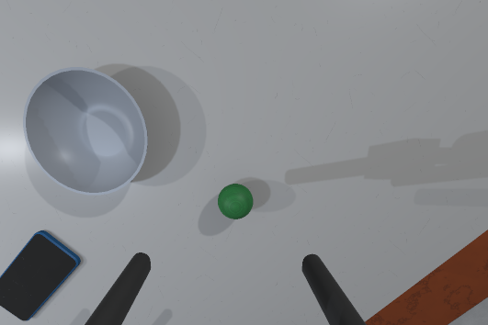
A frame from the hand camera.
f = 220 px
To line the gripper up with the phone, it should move two hundred seventy-six millimetres left and one hundred twenty-five millimetres down.
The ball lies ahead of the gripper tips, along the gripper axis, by one hundred seven millimetres.
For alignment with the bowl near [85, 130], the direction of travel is left.
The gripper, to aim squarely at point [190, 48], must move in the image up.
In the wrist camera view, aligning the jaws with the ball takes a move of ten millimetres right and four millimetres up.
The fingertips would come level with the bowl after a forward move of one hundred fifty millimetres.
